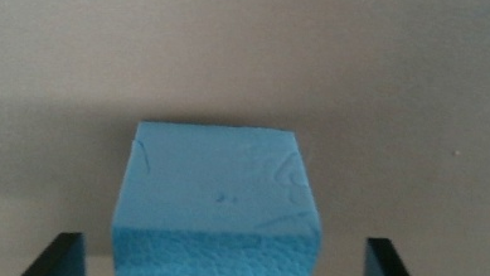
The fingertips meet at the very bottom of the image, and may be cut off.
Need depth of the blue block at pixel (x=217, y=235) from the camera. -> 12.9 cm.
